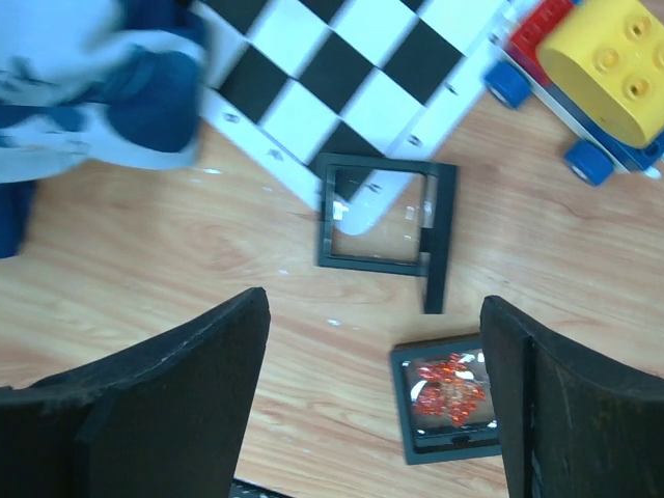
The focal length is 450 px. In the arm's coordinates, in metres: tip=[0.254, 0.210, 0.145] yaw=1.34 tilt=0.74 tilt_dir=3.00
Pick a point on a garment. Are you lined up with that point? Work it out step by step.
Garment: pixel (78, 72)
Where the gripper would land, going straight down: (400, 244)
Error right in the image ≈ -0.164 m
Error up in the image ≈ 0.097 m
Image right, in the arm's axes = (cos(yaw), sin(yaw)) = (cos(1.34), sin(1.34)) = (0.229, 0.973)
Image up, in the arm's axes = (-sin(yaw), cos(yaw)) = (-0.973, 0.229)
Move = error right × image right + error up × image up = -0.164 × (0.229, 0.973) + 0.097 × (-0.973, 0.229) = (-0.132, -0.137) m
New position = tip + move = (0.254, 0.210) + (-0.132, -0.137) = (0.122, 0.073) m
Length of the move = √((-0.132)² + (-0.137)²) = 0.190 m
Lined up (within 0.02 m)? 0.190 ≥ 0.02, so no
